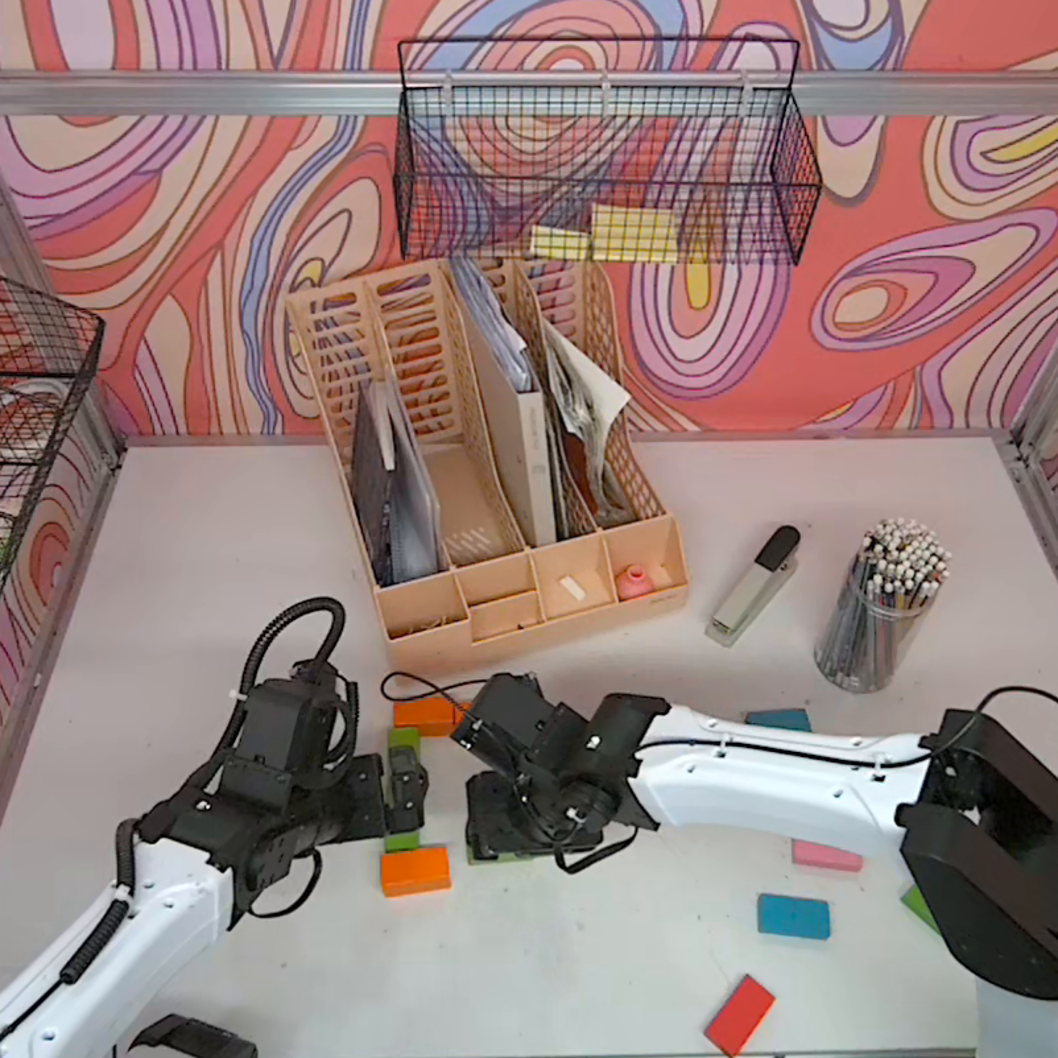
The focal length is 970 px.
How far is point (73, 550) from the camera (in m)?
1.173
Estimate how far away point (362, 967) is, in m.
0.843
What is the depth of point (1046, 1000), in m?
0.496
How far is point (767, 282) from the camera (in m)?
1.108
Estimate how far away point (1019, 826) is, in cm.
51.8
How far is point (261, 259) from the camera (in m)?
1.074
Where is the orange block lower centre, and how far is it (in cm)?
(420, 872), 87.8 cm
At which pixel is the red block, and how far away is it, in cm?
(744, 1008), 80.8 cm
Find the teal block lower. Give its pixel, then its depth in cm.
(806, 920), 85.1 cm
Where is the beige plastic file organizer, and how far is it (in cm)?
(503, 483), 105.8 cm
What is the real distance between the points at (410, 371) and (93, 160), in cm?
38.0
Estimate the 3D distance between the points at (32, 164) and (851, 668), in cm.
97.4
